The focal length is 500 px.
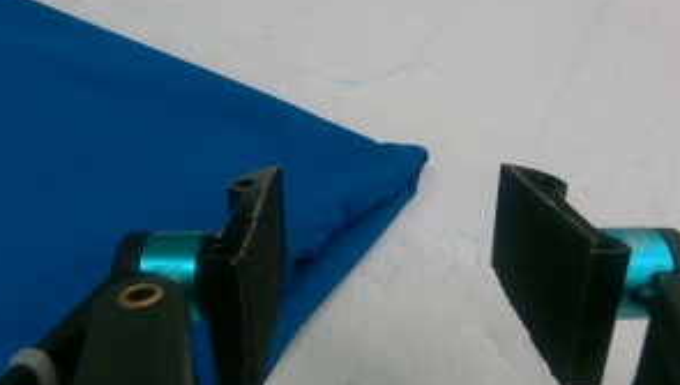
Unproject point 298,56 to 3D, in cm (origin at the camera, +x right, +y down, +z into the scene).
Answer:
(-2.1, -6.9, 25.5)

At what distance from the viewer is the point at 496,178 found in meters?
0.201

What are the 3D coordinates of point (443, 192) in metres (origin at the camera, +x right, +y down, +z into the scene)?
(0.041, 0.000, 0.197)

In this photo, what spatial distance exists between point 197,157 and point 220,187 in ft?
0.064

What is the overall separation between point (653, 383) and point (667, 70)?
22.6 cm

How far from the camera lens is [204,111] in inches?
8.84

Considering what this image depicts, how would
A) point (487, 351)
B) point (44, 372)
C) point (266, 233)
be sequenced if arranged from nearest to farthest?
point (44, 372), point (266, 233), point (487, 351)

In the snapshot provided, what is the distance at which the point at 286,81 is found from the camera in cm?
24.3

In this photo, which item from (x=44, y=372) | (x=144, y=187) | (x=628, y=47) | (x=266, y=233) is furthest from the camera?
(x=628, y=47)

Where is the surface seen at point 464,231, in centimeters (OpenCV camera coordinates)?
(4.6, 1.5, 18.5)

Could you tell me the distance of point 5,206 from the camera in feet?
0.622

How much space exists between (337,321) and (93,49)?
0.622 ft

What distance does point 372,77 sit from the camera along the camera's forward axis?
24.5 cm

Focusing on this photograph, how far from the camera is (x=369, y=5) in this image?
0.939ft

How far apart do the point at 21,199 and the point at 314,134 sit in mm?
117

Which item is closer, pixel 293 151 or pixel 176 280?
pixel 176 280

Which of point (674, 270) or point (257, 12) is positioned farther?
point (257, 12)

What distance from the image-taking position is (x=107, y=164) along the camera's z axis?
0.199 m

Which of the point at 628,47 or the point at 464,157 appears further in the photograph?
the point at 628,47

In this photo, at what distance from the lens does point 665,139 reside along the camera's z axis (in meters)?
0.215

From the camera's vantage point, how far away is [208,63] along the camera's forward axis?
0.253 m

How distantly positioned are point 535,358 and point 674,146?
0.404 ft

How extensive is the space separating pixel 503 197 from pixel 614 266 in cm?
3.6
